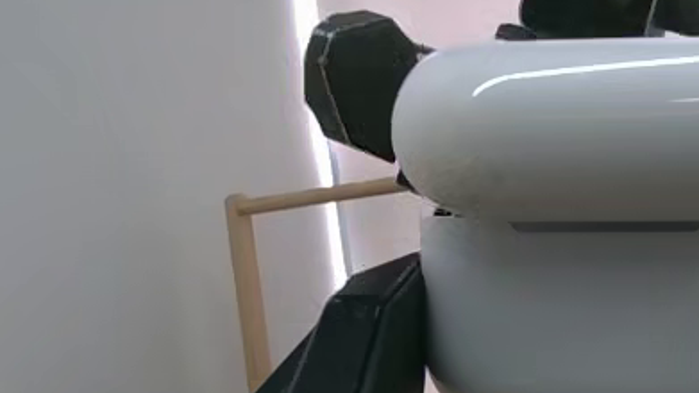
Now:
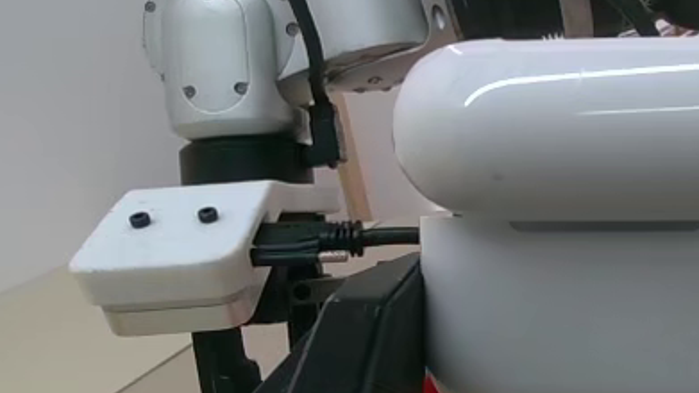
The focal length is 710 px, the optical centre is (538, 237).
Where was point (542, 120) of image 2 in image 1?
moved
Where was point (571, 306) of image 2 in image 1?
moved
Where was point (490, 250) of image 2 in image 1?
moved
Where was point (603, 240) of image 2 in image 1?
moved
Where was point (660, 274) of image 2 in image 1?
moved
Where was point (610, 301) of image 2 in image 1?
moved
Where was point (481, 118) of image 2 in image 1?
moved
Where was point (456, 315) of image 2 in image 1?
moved
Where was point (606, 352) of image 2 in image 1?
moved
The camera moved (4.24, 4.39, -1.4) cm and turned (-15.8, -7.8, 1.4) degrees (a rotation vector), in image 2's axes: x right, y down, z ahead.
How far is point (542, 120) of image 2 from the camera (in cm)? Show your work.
Same point in image 1: it moved, so can't triangulate
Depth: about 7.7 cm
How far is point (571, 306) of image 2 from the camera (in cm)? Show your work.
Same point in image 1: it moved, so can't triangulate
Depth: about 8.8 cm
